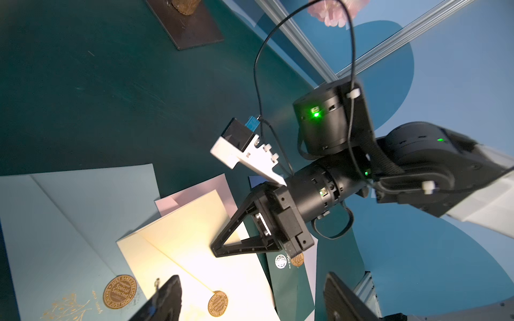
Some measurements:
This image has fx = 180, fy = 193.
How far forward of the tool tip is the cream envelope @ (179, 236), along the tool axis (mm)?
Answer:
About 93 mm
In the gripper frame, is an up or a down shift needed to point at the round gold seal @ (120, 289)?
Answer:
Down
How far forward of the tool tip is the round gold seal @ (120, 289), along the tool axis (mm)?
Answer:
About 40 mm
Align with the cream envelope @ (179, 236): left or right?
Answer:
Left
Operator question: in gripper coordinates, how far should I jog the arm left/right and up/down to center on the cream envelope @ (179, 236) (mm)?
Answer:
Left: 85 mm, down: 65 mm
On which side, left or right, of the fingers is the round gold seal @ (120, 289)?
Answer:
Left
